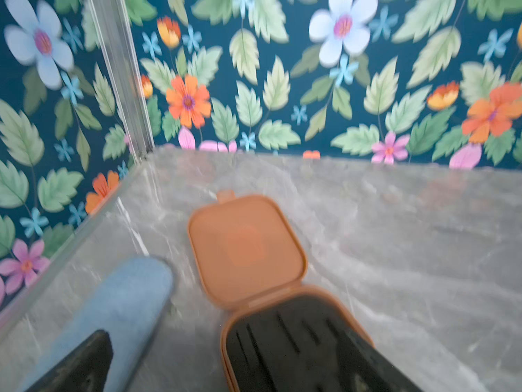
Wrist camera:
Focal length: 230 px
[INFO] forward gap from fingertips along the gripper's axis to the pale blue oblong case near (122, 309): 7.1 cm
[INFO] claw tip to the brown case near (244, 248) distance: 13.6 cm
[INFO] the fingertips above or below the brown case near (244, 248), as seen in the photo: below
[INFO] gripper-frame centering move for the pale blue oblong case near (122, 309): left 8.5 cm, then down 6.4 cm
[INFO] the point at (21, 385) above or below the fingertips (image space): below
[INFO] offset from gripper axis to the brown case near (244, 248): right 1.6 cm, then down 4.8 cm
